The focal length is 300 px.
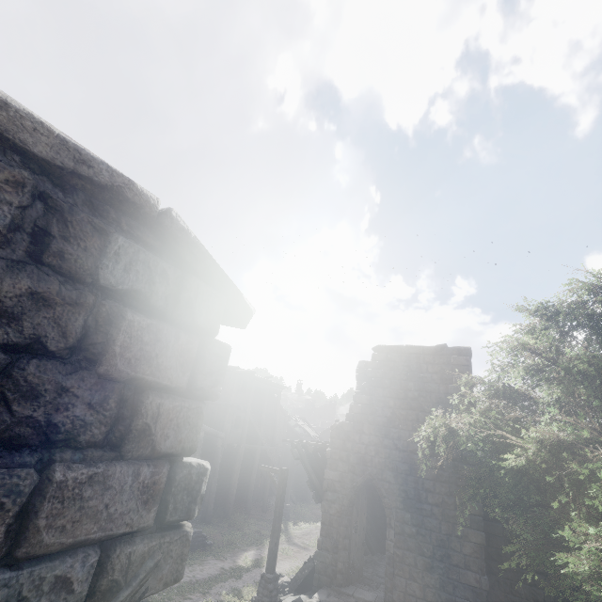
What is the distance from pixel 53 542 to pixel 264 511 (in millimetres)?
29806

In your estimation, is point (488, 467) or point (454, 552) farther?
point (454, 552)

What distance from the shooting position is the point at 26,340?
1.46 metres

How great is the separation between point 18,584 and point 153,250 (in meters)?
1.78

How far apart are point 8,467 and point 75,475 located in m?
0.28

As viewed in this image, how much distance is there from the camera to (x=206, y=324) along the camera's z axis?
2.37m

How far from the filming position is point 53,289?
5.12 ft

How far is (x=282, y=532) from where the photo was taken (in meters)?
21.4

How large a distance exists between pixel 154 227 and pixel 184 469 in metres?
1.70

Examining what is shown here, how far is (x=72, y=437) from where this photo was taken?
159 centimetres

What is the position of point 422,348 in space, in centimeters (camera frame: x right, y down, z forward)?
(562, 219, 1390)

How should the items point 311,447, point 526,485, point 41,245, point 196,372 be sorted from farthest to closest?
point 311,447 > point 526,485 > point 196,372 > point 41,245

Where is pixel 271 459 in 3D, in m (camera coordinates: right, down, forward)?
(-2.71, 14.47, 27.48)

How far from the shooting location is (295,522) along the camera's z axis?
24.5m

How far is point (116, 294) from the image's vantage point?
72.2 inches

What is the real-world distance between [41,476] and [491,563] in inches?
604

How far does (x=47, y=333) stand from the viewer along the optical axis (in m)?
1.53

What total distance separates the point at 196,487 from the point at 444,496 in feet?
41.6

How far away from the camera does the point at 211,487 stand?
68.2 feet

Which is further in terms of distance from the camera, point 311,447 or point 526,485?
point 311,447

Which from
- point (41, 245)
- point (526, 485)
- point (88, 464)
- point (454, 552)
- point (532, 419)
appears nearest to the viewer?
point (41, 245)

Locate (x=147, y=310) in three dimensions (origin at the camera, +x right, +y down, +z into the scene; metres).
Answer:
(-1.02, 0.07, 2.00)

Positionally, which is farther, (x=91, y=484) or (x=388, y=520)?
(x=388, y=520)
